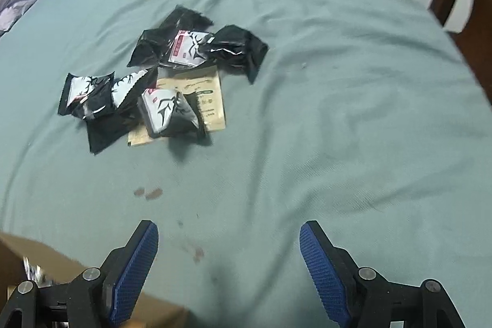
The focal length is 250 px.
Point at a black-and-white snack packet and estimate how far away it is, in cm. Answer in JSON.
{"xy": [169, 112], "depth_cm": 18.6}
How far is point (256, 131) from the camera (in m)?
0.21
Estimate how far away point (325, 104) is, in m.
0.22
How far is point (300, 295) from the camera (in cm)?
15.6
